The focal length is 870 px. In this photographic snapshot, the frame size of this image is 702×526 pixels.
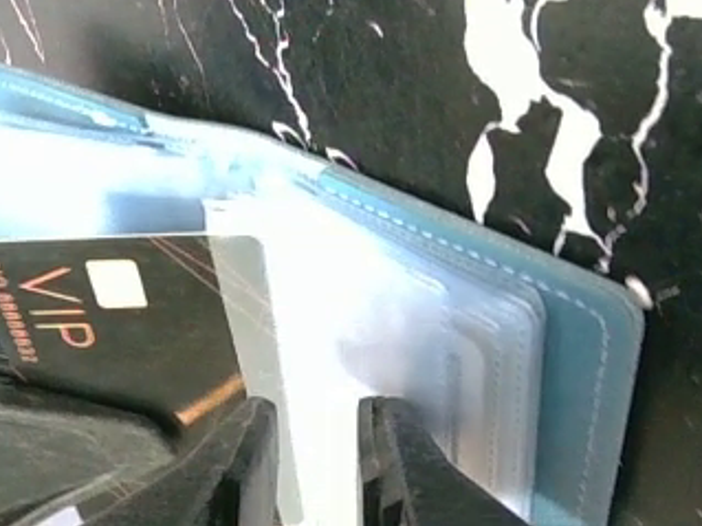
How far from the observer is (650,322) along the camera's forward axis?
0.114 metres

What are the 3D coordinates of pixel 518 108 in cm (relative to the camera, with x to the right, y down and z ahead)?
(2.2, -2.0, 11.2)

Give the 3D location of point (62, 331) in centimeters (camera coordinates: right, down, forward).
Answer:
(-5.4, 1.3, 16.2)

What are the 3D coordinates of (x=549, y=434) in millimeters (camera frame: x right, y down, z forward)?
(30, 26, 129)

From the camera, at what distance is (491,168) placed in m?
0.121

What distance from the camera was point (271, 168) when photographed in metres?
0.148

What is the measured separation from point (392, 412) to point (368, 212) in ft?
0.102

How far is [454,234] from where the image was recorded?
0.414 feet

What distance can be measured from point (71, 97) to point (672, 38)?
0.405ft

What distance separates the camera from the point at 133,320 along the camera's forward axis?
0.530ft

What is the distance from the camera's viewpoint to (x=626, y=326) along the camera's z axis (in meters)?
0.111

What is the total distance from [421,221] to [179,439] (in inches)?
3.20

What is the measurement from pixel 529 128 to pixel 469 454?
2.15 inches

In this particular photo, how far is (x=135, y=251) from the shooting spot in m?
0.152

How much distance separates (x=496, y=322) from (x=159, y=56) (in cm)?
8.8

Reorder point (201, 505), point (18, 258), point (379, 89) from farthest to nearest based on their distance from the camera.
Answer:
point (18, 258)
point (379, 89)
point (201, 505)

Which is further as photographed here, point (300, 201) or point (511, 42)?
point (300, 201)

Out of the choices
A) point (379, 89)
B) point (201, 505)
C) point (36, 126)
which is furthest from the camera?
point (36, 126)

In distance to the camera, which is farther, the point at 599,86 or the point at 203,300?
the point at 203,300

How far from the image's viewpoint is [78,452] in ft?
0.575

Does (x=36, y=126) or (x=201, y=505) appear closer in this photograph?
(x=201, y=505)

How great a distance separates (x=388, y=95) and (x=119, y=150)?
61 mm

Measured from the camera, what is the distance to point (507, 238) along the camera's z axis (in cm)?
12.2
